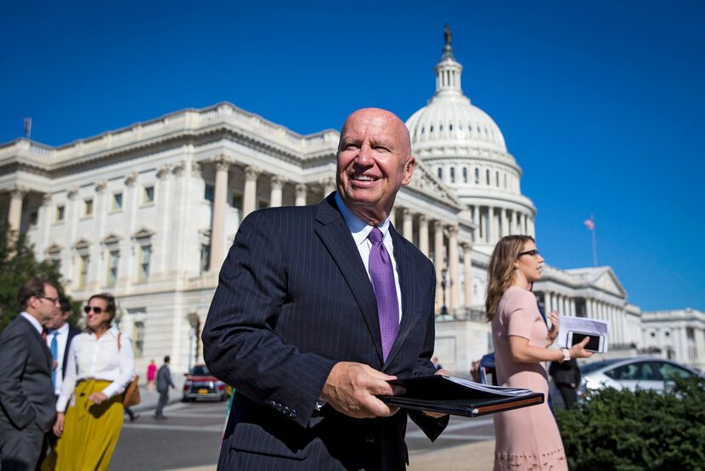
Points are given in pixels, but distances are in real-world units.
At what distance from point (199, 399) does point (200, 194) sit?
18.5 m

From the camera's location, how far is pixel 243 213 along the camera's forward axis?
4556cm

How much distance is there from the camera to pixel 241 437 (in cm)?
258

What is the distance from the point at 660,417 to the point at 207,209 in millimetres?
40618

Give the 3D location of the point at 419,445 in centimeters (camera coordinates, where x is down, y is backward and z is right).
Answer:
(351, -1161, 111)

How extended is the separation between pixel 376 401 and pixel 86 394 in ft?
16.0

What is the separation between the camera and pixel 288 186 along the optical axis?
49.2 m

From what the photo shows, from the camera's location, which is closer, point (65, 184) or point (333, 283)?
point (333, 283)

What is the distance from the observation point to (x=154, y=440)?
46.8ft

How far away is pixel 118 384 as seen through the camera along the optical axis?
21.4 ft

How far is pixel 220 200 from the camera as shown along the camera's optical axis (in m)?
43.1

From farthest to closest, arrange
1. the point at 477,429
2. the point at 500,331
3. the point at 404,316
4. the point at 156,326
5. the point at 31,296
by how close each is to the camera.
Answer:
the point at 156,326
the point at 477,429
the point at 31,296
the point at 500,331
the point at 404,316

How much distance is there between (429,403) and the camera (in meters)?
2.30

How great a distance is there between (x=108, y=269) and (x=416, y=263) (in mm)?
46925

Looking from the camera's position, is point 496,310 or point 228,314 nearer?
point 228,314

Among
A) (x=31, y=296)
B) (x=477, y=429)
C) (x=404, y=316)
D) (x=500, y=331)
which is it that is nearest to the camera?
(x=404, y=316)

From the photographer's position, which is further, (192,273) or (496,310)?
(192,273)

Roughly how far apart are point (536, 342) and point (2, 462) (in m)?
4.51

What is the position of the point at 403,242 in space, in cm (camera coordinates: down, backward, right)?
(4, -338, 25)

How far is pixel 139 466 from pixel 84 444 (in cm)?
471

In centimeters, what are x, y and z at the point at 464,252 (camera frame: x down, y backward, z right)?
(169, -7094, 1139)

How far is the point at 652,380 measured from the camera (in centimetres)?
1428

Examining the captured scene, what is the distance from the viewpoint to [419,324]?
2982 millimetres
